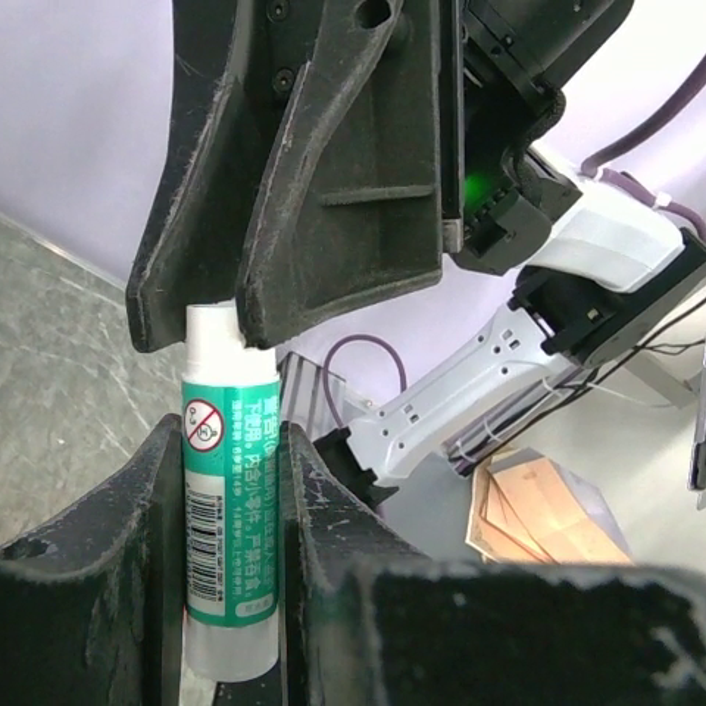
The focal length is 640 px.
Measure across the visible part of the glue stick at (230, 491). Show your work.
Physical size ≈ 1.4 cm
Endpoints: (186, 491), (277, 491)
Apparent size = 277 − 186 = 91 px
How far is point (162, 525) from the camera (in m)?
0.085
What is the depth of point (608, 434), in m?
1.137
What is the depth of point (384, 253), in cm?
15.7
